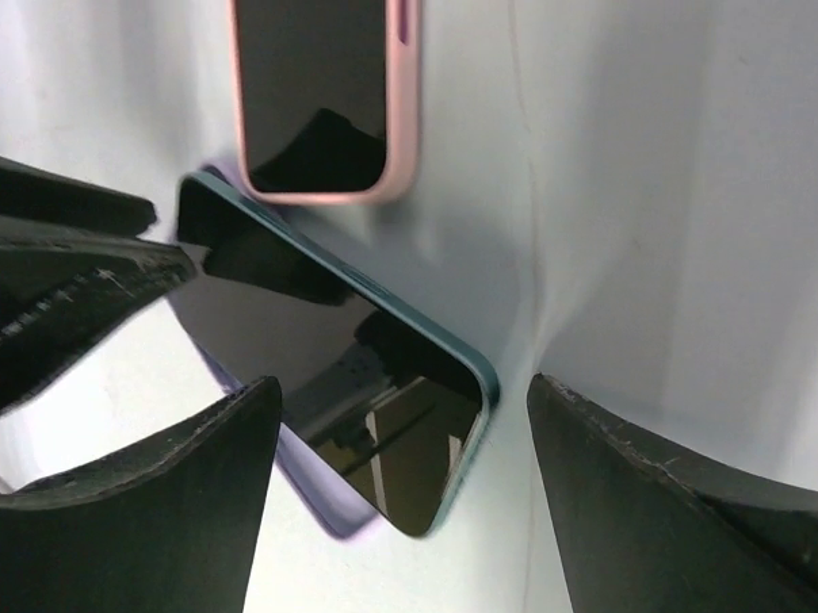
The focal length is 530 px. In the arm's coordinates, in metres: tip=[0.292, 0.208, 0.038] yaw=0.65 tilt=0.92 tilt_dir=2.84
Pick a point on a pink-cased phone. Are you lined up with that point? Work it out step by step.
Pink-cased phone: pixel (404, 108)
Going straight down, the gripper lands at: (430, 378)
Gap right in the picture ≈ -0.008 m
Gap up in the picture ≈ 0.077 m
Picture right, in the arm's axes = (cos(yaw), sin(yaw)) = (cos(0.65), sin(0.65)) = (0.796, 0.605)
Picture up, in the arm's axes = (-sin(yaw), cos(yaw)) = (-0.605, 0.796)
Move = gap right * picture right + gap up * picture up = -0.008 * (0.796, 0.605) + 0.077 * (-0.605, 0.796) = (-0.053, 0.056) m
Target = tip + move = (0.292, 0.208) + (-0.053, 0.056) = (0.239, 0.264) m
Length of the move = sqrt((-0.053)^2 + 0.056^2) = 0.077 m
Lined up (within 0.02 m)? 0.077 >= 0.02, so no
